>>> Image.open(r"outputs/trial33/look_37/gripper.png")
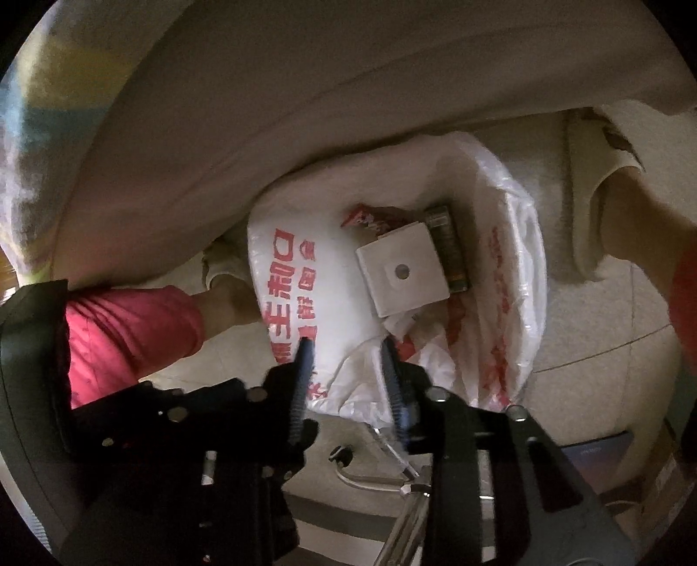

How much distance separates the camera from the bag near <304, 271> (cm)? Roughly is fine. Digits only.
29
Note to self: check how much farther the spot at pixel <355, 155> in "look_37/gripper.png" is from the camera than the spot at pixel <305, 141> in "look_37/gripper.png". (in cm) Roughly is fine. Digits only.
4
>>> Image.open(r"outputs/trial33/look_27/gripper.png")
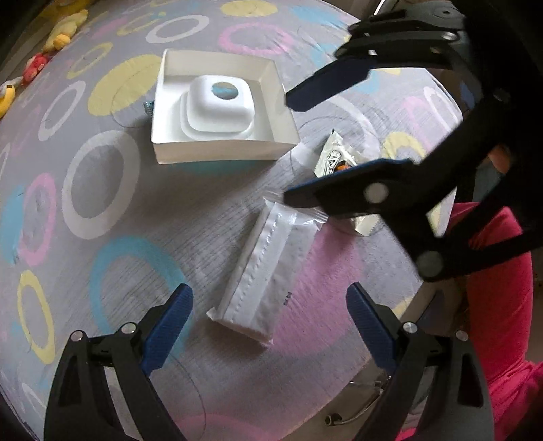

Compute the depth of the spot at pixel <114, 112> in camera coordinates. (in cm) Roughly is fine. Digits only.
15
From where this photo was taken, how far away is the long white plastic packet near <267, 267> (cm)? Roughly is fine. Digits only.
13
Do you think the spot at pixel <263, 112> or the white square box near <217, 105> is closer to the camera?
white square box near <217, 105>
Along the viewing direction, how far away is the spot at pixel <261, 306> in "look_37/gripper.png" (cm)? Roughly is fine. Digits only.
25
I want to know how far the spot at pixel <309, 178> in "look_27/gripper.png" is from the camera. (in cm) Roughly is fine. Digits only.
16
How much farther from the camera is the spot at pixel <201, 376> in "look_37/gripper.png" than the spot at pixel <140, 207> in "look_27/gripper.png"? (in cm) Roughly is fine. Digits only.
62
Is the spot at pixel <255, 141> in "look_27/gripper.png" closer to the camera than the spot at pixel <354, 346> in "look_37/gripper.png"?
Yes
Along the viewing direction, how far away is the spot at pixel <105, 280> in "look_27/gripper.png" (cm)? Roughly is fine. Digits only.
13
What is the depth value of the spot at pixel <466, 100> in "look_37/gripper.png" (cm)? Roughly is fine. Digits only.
12
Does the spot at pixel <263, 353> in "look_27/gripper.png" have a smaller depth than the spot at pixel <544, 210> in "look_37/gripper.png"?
Yes
